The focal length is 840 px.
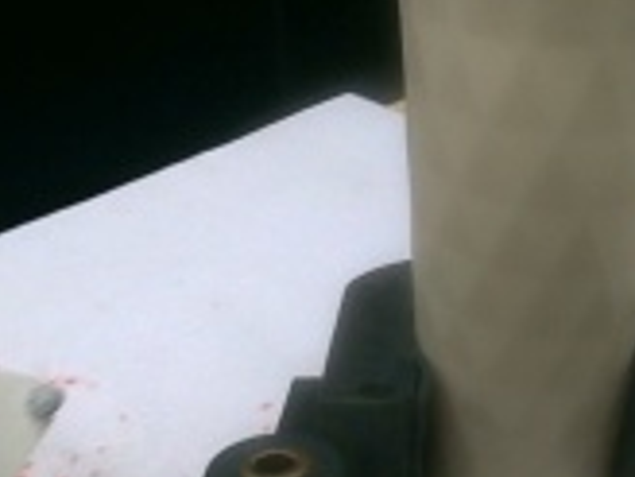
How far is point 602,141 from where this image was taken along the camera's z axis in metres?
0.064

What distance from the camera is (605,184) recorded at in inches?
2.61

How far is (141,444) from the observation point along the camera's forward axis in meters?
0.315

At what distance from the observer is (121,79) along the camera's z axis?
3.659 ft

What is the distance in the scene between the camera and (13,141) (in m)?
1.051

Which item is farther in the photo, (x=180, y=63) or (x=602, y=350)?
(x=180, y=63)

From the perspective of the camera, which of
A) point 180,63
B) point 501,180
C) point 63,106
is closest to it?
point 501,180

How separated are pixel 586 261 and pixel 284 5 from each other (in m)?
1.222

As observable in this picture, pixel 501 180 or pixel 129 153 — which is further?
pixel 129 153

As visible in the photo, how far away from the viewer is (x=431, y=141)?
0.071m

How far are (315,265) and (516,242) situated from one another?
33.8cm

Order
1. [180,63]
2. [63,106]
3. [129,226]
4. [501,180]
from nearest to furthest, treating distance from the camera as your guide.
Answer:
[501,180] < [129,226] < [63,106] < [180,63]

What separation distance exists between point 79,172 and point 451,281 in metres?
1.099

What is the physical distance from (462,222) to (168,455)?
259 millimetres

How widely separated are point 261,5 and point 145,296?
891 mm

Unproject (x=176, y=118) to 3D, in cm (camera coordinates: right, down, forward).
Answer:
(-18.4, -16.0, 119.6)

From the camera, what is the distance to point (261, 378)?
0.342 meters

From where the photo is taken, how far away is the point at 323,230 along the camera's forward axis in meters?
0.433

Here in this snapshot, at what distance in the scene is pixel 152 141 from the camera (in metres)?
1.183

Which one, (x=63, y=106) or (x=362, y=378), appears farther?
(x=63, y=106)

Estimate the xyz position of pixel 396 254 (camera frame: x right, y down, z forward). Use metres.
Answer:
(0.040, 0.008, 0.412)

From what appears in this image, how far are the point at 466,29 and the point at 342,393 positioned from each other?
0.113 ft

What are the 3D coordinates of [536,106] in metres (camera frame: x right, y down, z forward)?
(0.017, -0.010, 0.063)
